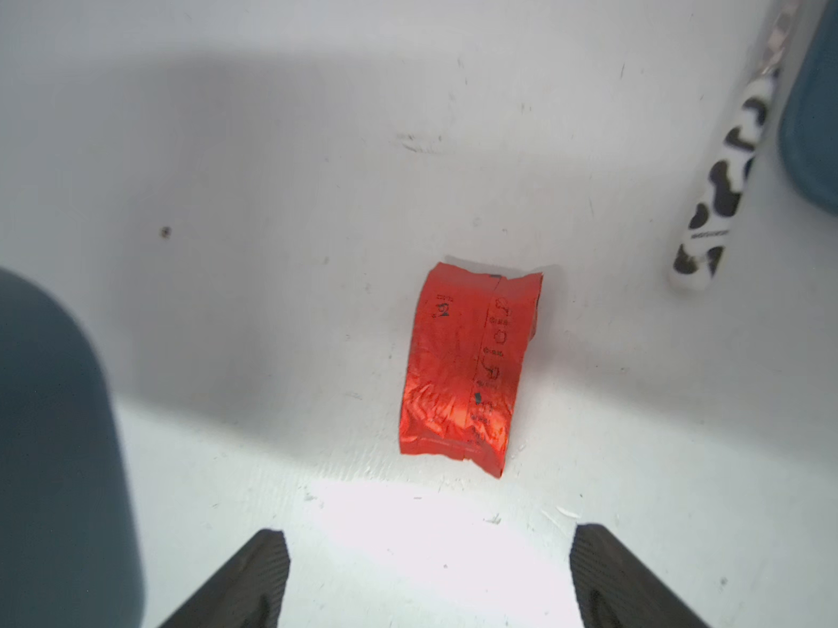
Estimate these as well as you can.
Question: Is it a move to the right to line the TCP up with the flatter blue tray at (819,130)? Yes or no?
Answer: Yes

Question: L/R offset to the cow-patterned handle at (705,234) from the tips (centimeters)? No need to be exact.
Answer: The left-right offset of the cow-patterned handle at (705,234) with respect to the end effector is 13 centimeters to the right.

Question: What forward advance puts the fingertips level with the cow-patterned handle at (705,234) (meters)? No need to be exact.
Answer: The gripper's remaining advance to be level with the cow-patterned handle at (705,234) is 0.09 meters.

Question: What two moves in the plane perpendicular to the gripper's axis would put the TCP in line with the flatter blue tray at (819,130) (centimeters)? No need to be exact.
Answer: Aligning the claw with the flatter blue tray at (819,130) in the tool frame takes 16 centimeters to the right and 9 centimeters up.

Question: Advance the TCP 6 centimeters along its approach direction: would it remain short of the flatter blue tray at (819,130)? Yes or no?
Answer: Yes

